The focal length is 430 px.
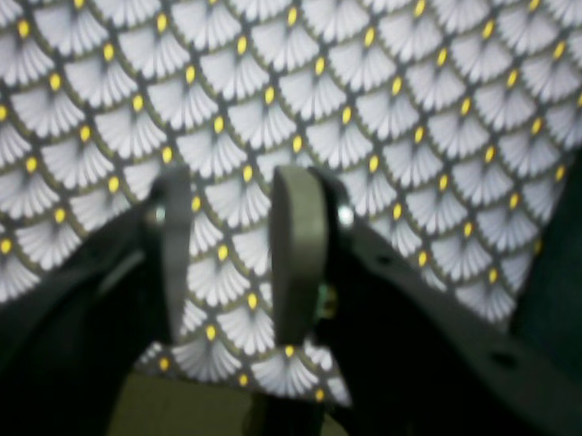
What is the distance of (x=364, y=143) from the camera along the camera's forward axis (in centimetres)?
21.6

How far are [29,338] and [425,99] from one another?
0.207 m

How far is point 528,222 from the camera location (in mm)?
236

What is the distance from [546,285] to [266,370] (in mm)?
146

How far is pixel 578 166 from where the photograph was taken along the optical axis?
237 millimetres

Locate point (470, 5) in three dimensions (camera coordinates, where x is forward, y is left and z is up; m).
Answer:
(0.225, -0.087, 0.106)

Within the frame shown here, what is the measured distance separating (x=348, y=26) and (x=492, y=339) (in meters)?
0.181

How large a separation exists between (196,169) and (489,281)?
16.0cm

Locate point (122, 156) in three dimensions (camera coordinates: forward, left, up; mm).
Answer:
(191, 79, 29)

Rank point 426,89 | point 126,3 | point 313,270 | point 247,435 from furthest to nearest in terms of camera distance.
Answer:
point 247,435, point 426,89, point 126,3, point 313,270

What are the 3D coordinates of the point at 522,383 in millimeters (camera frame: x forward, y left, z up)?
(60, -30, -22)

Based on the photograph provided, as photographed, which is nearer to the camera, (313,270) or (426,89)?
(313,270)

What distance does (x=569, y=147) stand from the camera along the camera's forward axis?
0.239 metres

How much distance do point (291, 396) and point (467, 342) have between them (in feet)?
0.541

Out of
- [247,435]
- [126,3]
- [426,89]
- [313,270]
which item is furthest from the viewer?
[247,435]

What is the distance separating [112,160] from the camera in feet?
0.623

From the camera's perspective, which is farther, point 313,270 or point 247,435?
point 247,435

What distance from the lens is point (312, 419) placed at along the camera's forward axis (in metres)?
1.021

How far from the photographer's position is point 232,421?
102.0 centimetres

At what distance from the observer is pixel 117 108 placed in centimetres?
19.1

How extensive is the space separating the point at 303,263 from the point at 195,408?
103.7 cm

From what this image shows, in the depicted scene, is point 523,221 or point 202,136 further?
point 523,221

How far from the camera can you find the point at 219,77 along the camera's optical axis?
200 millimetres
